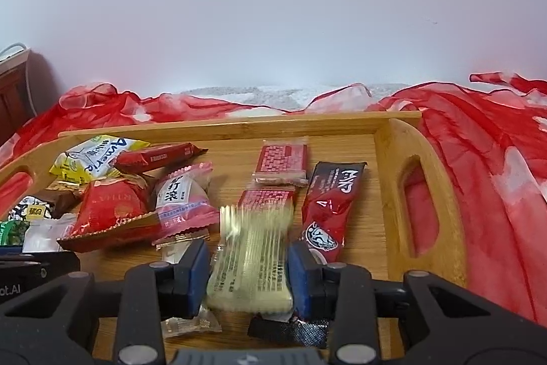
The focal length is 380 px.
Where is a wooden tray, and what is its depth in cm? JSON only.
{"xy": [385, 139], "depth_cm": 28.4}
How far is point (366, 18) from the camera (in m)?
0.49
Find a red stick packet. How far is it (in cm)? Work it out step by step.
Pixel: (332, 192)
Opposite edges: (304, 201), (348, 213)
Span in the image = √((348 − 304)² + (213 − 201)²) = 46 px
True span ≈ 2.8 cm
Distance from the camera = focal length × true span ÷ span in the image = 380 × 2.8 ÷ 46 = 23.1 cm
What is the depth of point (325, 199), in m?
0.22
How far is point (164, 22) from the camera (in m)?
0.56
